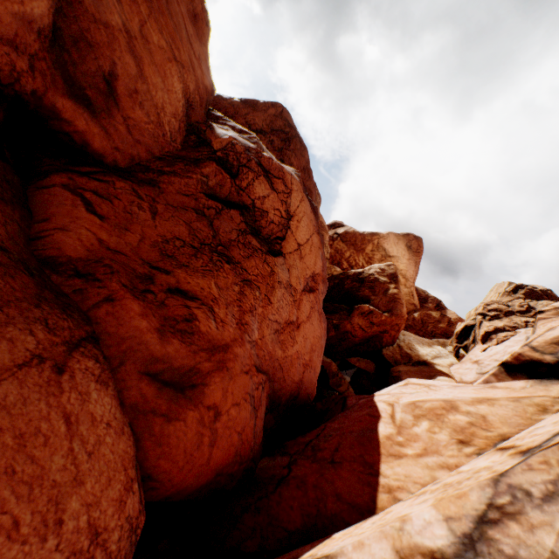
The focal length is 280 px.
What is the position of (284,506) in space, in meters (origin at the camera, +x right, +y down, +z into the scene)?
(0.13, 6.20, 7.65)

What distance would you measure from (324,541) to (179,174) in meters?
12.5

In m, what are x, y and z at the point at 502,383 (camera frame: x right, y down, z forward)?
(7.82, 3.66, 9.79)

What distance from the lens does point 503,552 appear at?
10.9ft

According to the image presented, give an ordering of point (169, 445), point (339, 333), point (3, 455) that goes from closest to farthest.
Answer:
point (3, 455) → point (169, 445) → point (339, 333)

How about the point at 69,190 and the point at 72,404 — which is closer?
the point at 72,404

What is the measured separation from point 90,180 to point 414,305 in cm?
4967

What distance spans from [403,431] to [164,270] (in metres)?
8.55

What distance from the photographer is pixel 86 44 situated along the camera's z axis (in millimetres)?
9148

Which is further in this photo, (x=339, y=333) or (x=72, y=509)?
(x=339, y=333)

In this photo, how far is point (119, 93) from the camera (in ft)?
32.8

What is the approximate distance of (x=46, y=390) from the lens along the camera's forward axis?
14.5 ft

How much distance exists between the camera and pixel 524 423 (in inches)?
300

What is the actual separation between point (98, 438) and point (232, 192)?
10889 mm

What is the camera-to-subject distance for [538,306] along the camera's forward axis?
32.4 m

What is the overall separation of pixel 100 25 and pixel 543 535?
16291 millimetres

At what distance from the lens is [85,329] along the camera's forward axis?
5.68 metres

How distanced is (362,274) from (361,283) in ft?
3.61

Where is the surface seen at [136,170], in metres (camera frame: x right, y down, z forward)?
(-5.31, -4.04, 10.39)

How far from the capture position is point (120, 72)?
33.0ft

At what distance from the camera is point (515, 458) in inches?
177

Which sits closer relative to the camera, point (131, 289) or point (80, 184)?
point (131, 289)

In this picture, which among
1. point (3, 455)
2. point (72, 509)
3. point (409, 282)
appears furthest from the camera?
point (409, 282)
